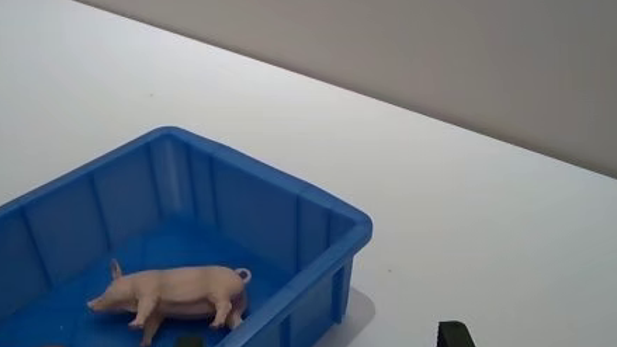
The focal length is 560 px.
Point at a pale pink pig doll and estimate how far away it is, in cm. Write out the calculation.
Position in the image: (203, 292)
Opposite edges: (89, 302), (243, 310)
Size in pixels = √((243 − 89)² + (310 − 302)²) = 154 px
Real size ≈ 9.3 cm
Distance from the camera = focal length × real size / size in pixels = 560 × 9.3 / 154 = 33.8 cm
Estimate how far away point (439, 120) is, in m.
0.544
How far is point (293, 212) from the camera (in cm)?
34.3
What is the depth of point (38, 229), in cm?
33.2
